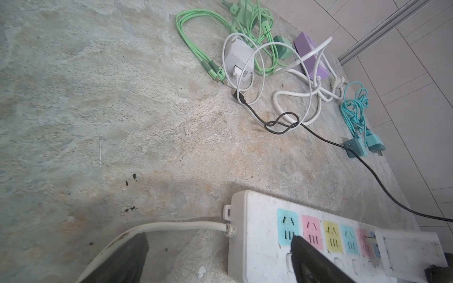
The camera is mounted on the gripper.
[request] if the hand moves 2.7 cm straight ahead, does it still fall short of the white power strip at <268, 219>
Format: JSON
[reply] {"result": true}
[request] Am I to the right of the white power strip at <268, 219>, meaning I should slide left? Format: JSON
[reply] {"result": false}
